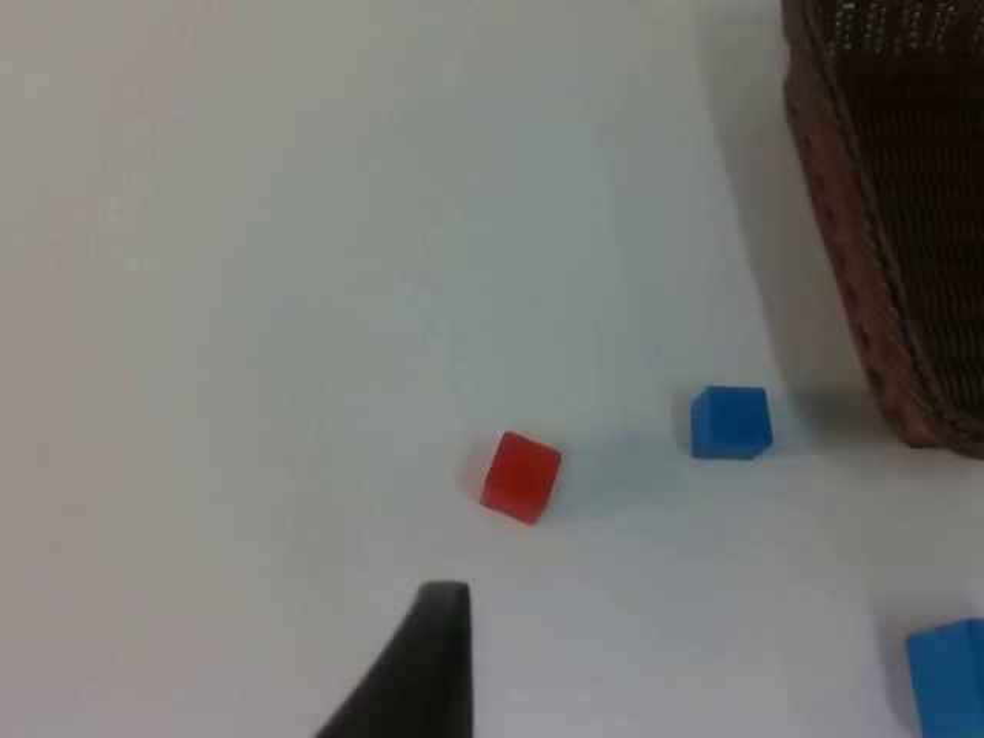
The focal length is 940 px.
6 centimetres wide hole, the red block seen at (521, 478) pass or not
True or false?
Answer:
true
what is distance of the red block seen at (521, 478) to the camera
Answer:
420 millimetres
